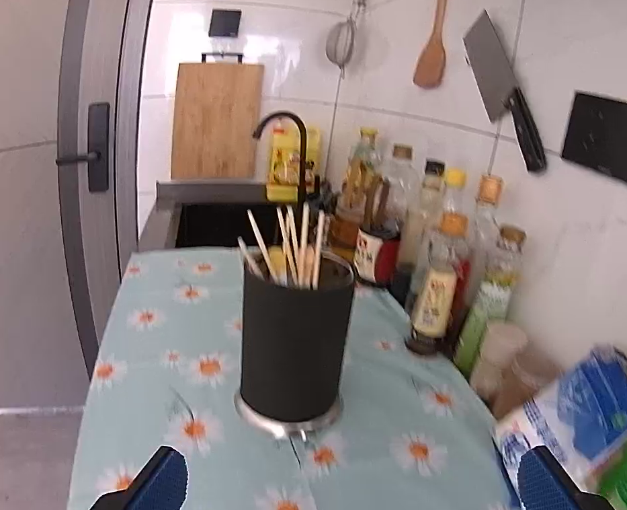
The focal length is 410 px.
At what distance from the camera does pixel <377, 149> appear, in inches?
37.8 inches
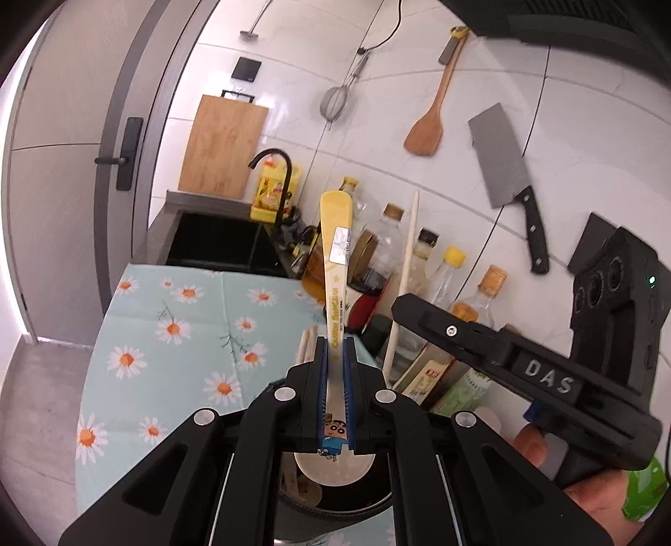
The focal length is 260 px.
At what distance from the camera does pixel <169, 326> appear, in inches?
13.5 inches
